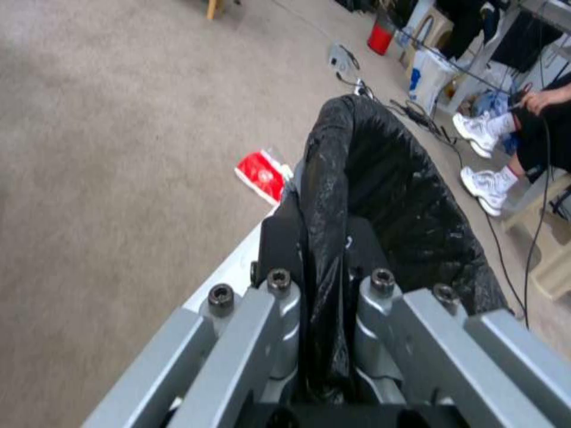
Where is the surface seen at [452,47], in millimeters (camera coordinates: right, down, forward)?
(1262, -945, 2178)

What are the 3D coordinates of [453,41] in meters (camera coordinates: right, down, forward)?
(1.260, -0.971, 2.167)

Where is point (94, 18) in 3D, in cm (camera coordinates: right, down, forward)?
(-73.6, -55.9, 109.2)

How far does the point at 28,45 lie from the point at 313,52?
4.780ft

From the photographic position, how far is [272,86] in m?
1.368

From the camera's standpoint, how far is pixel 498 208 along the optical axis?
150.8cm

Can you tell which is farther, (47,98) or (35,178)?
(47,98)

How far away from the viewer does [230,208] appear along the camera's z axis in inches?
32.57

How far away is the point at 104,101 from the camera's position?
86.5cm

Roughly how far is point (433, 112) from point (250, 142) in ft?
5.388

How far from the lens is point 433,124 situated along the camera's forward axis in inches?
78.13

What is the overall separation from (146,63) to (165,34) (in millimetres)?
237

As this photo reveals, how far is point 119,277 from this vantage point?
596 mm

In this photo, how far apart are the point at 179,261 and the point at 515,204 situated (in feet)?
6.403

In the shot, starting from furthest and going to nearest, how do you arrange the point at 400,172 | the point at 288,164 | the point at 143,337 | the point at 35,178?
1. the point at 288,164
2. the point at 35,178
3. the point at 143,337
4. the point at 400,172

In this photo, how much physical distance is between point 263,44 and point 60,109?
42.53 inches

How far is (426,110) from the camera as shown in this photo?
210.3 cm

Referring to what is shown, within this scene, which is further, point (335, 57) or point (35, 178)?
point (335, 57)

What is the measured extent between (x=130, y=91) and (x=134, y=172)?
11.87 inches

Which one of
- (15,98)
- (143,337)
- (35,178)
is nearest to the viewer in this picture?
(143,337)

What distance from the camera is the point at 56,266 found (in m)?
0.561

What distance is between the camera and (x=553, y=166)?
1320 mm

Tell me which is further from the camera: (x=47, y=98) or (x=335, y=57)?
(x=335, y=57)
